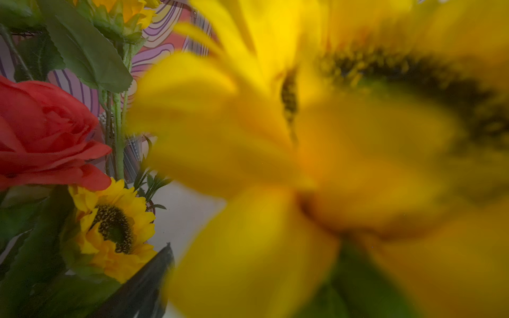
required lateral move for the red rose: Left.
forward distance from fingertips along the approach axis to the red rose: 41 millimeters.
